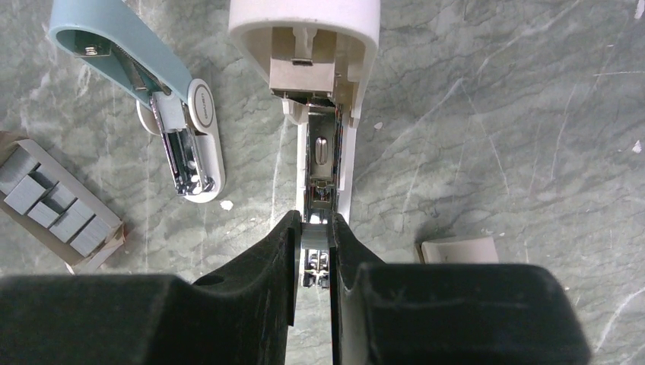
Prompt: Taking 50 centimeters as the threshold, is the spot at pixel <497, 245> beyond it from the camera? Return a boolean.
Response: false

Prompt: From this vantage point, how far off is the spot at pixel <269, 289>? (in centimeters) Answer in a sentence.
Response: That's 7.1 centimeters.

Prompt: what is distance of the spot at pixel <398, 240> to the camera
(in centimeters) Answer in a sentence.
Response: Its depth is about 19.5 centimeters.

Prompt: Need depth of the spot at pixel <312, 20> from the camera. (in centimeters) Tell me briefly.
Response: Approximately 6.5 centimeters.

Prompt: What depth would a depth sensor at the camera report for the spot at pixel <539, 113>? (in centimeters) Tell me briefly.
Response: 16.8 centimeters from the camera.

Prompt: What's the camera depth reading for the spot at pixel <44, 150>? (in centimeters) Tell me briefly.
Response: Around 18.9 centimeters.

